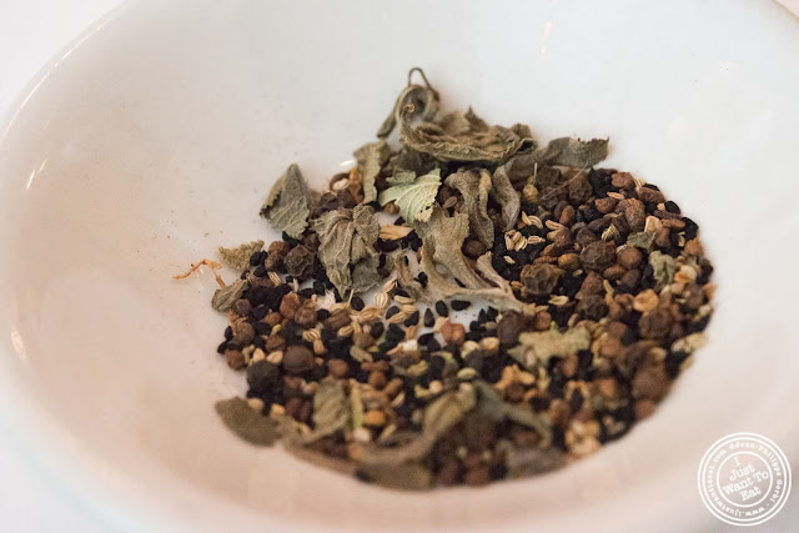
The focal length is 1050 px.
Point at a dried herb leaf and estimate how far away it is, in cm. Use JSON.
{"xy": [461, 142], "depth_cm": 20.9}
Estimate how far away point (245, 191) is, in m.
0.210
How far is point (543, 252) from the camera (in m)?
0.194
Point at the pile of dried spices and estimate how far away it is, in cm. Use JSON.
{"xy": [436, 260], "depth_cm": 19.6}
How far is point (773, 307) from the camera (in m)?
0.165
